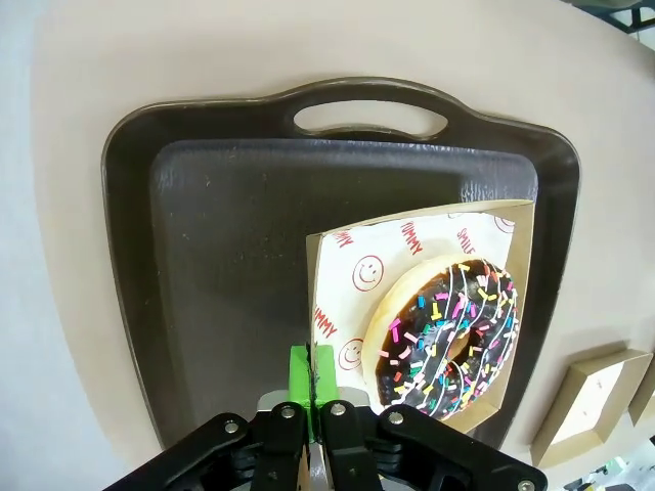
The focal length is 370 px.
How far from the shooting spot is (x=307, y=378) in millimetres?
120

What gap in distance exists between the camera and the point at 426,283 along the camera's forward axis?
0.500ft

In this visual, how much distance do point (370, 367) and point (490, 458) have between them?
86 millimetres

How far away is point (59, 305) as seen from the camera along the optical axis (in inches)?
8.34

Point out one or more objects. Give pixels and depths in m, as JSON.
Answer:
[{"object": "paper-lined cardboard box", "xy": [338, 268], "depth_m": 0.147}, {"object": "dark sprinkled donut", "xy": [449, 339], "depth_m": 0.161}]

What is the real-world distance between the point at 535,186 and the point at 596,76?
0.111 m

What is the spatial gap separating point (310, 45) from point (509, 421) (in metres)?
0.323

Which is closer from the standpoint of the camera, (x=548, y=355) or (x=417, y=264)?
(x=417, y=264)

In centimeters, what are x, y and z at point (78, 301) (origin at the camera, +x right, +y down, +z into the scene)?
(-17.0, 3.5, 21.3)

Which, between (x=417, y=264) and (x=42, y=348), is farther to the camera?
(x=42, y=348)

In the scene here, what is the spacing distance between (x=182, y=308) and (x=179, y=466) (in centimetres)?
15.9

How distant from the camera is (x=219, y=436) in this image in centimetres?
8.6

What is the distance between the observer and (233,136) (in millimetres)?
192

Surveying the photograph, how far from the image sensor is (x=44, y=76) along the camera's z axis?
0.533 feet

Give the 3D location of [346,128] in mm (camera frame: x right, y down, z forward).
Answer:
(11, -68, 199)

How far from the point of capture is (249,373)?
24.5 cm

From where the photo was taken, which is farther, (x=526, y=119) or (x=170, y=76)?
(x=526, y=119)

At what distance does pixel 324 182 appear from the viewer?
21.0cm
